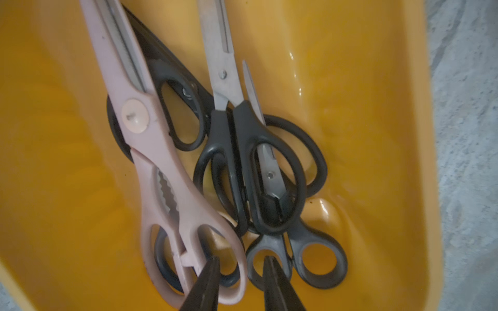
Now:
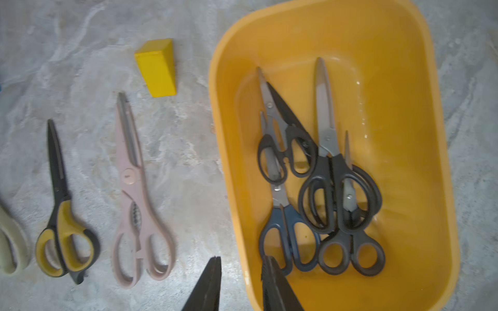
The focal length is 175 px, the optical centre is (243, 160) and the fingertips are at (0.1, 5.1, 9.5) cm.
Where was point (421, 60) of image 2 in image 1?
out of view
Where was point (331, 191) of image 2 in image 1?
[237, 170]
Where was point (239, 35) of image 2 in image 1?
out of view
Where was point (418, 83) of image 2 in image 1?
out of view
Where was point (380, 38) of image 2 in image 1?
out of view
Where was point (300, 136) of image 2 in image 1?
[169, 76]
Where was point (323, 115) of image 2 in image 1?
[212, 32]
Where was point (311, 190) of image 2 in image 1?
[213, 169]
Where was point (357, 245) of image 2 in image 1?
[298, 247]
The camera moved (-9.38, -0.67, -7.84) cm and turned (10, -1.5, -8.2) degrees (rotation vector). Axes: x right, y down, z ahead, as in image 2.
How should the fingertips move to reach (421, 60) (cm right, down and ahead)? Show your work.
In image 1: out of view, so can't triangulate
Depth ≈ 13.3 cm
Right of the camera ≈ 13.6 cm
Down from the camera ≈ -7.1 cm
Offset = (right, down, depth) - fingertips = (13.6, -7.1, 13.3) - (0.1, 5.1, 9.5) = (13.5, -12.2, 3.8) cm
Would closing now pinch that exact spot? no
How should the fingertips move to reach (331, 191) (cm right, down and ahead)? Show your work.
In image 1: (237, 170)
Lens distortion: small
Without the rotation = (237, 170) rotated by (-10, 1.5, 8.2) degrees = (238, 200)
Shift in x = 238 - 331 = -93 px
Pixels from centre = 238 - 243 = -5 px
Depth = (focal length * move right - pixels from centre * move ahead) / shift = (175 * (-9.38) - (-5) * (-7.84)) / (-93) = (-1641.5 - 39.2) / (-93) = -1680.7 / (-93) = 18.1 cm
Right of the camera ≈ 9.2 cm
Down from the camera ≈ 2.9 cm
Offset = (right, down, depth) - fingertips = (9.2, 2.9, 18.1) - (0.1, 5.1, 9.5) = (9.1, -2.2, 8.6) cm
Would closing now pinch that exact spot? no
